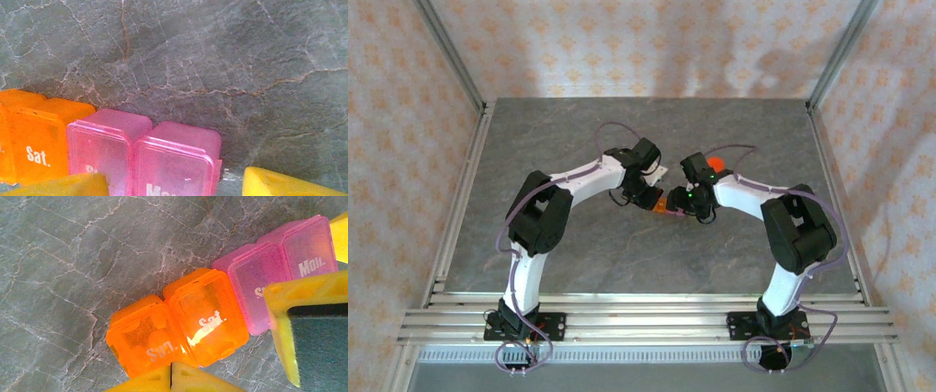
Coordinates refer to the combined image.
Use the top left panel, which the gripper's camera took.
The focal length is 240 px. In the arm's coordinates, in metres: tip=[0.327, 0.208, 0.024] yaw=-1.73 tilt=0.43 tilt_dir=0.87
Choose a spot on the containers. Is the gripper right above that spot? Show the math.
Containers: at (138, 170)
Going straight down, the gripper lands at: (172, 178)
Offset right in the image ≈ -0.008 m
Offset up in the image ≈ 0.009 m
Image right, in the arm's axes = (cos(yaw), sin(yaw)) = (cos(-1.73), sin(-1.73)) = (-0.159, -0.987)
Image up, in the arm's axes = (-sin(yaw), cos(yaw)) = (0.987, -0.159)
Move = offset right · image right + offset up · image up = -0.008 · (-0.159, -0.987) + 0.009 · (0.987, -0.159) = (0.010, 0.006) m
Target = tip + move = (0.327, 0.208) + (0.010, 0.006) = (0.337, 0.214) m
Distance to move = √(0.010² + 0.006²) = 0.012 m
Lined up (within 0.02 m)? 0.012 < 0.02, so yes
